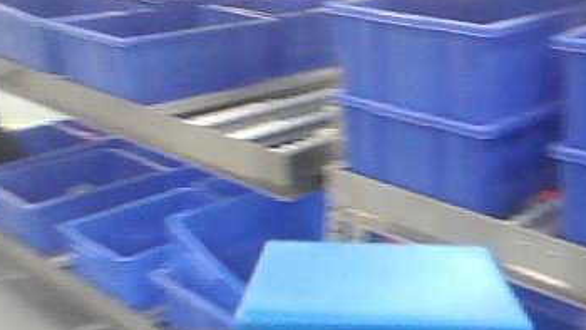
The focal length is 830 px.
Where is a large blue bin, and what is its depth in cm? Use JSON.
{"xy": [174, 51], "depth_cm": 199.8}
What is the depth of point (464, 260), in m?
0.115
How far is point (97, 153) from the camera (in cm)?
274.1
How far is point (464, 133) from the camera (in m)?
1.297
